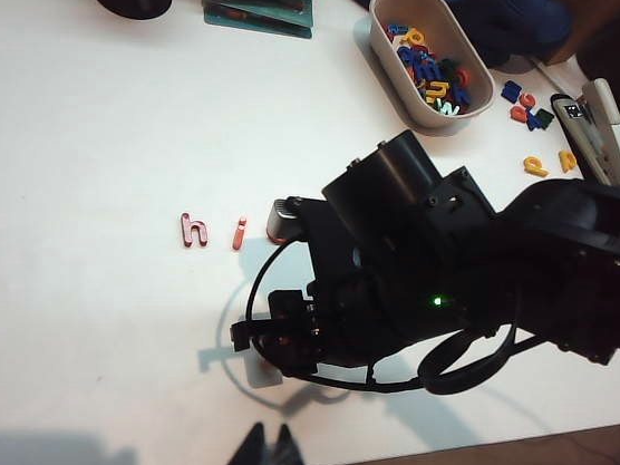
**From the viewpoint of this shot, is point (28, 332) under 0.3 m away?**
no

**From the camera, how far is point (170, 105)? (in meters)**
Close to 0.52 m.

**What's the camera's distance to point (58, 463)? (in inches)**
Around 14 in.

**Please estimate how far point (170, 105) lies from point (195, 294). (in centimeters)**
The distance is about 21 cm.

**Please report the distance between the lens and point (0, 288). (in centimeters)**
Point (0, 288) sits about 40 cm away.

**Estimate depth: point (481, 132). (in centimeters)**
That's 65 cm.

